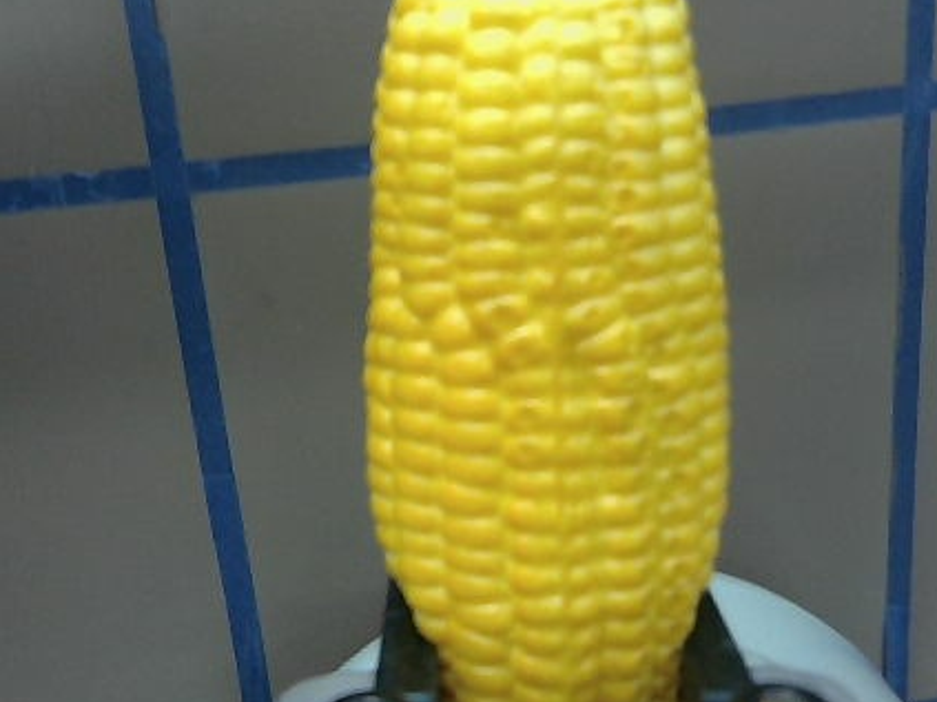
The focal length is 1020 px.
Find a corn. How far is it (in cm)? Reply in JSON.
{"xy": [548, 375], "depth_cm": 11.6}
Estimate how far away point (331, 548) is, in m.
0.342
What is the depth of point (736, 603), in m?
0.325
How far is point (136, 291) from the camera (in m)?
0.310
